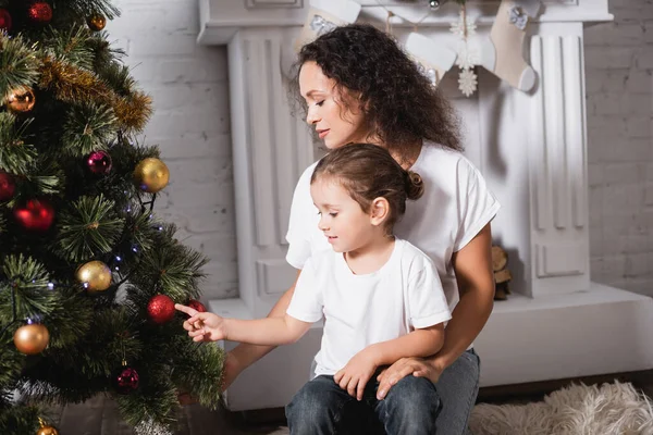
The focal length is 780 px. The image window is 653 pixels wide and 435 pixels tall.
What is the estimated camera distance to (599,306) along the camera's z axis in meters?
2.31

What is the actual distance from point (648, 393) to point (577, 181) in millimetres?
657

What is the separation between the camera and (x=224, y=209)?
2527mm

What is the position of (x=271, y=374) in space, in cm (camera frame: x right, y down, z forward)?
(-15, 42, 210)

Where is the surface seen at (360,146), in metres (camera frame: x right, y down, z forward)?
(0.06, -0.12, 1.33)

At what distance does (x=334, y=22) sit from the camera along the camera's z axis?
219 centimetres

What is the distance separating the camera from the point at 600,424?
183cm

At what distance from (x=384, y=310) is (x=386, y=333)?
0.04m

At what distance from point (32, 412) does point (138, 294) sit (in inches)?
10.9

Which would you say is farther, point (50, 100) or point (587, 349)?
point (587, 349)

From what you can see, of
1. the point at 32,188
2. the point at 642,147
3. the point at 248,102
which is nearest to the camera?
the point at 32,188

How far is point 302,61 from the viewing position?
1.57 meters

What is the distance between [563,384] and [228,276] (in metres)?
1.09

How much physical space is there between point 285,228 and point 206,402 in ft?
2.97

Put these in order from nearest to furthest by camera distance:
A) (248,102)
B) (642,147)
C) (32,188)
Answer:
(32,188) → (248,102) → (642,147)

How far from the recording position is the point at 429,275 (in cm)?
131

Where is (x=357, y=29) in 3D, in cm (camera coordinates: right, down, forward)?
(6, -37, 156)

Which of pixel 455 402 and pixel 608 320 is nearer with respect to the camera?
pixel 455 402

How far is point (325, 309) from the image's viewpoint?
1388mm

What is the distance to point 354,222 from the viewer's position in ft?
4.29

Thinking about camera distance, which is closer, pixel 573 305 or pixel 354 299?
pixel 354 299

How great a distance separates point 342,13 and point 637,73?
1.23 m

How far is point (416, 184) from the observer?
139 centimetres
